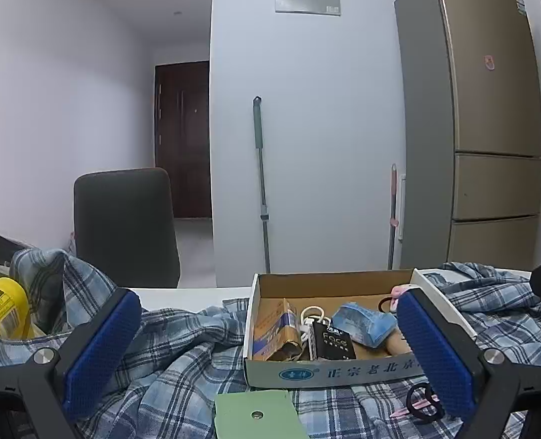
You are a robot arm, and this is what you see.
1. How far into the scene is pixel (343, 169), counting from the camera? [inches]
roughly 56.3 inches
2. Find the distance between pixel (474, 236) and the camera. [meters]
roughly 0.988 meters
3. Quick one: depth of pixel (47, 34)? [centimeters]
roughly 144.1 centimeters
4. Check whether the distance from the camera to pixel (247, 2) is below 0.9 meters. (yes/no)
no
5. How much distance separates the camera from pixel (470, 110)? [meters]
roughly 0.885 meters
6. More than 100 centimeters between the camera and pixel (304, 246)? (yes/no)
yes
